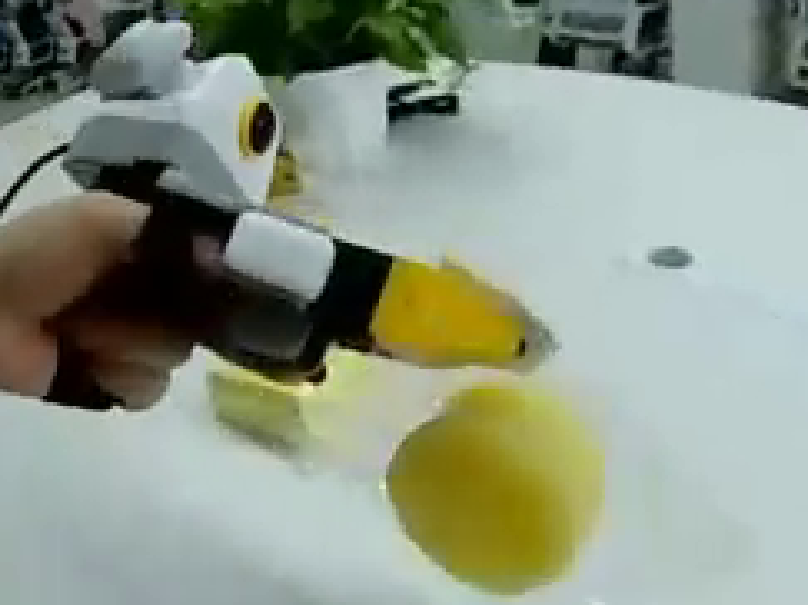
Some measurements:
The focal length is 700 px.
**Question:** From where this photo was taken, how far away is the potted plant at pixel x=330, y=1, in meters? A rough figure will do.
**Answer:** approximately 0.70 meters

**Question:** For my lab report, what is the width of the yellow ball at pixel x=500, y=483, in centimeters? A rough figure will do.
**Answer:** approximately 8 centimeters

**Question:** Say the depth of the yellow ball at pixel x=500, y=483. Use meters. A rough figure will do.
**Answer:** approximately 0.23 meters

